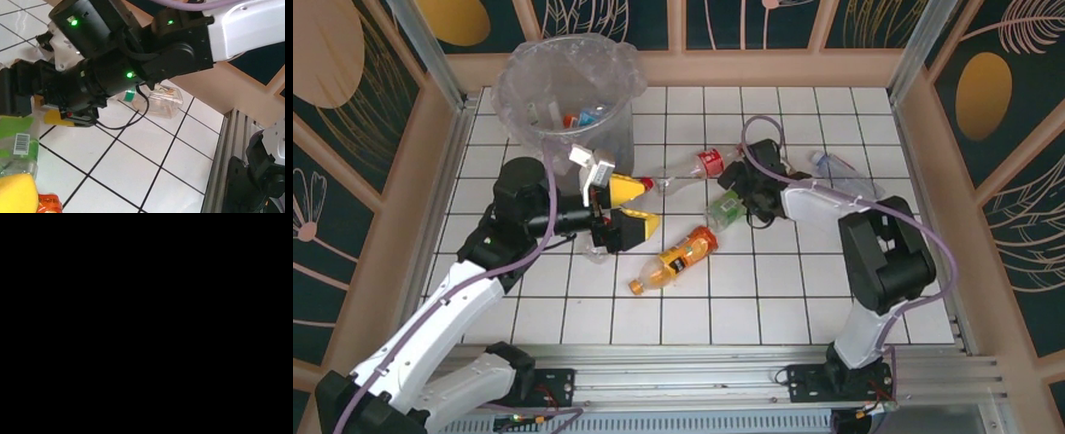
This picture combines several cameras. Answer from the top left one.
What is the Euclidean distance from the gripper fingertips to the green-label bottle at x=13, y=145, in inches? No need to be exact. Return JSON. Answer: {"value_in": 13}
